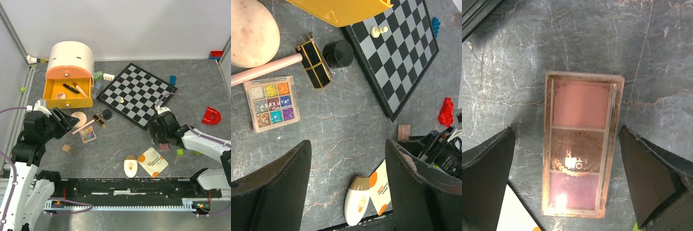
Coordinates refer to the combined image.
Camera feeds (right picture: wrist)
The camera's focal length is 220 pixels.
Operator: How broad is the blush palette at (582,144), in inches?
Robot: Best guess: 2 inches.
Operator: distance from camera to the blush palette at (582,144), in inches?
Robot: That's 6 inches.
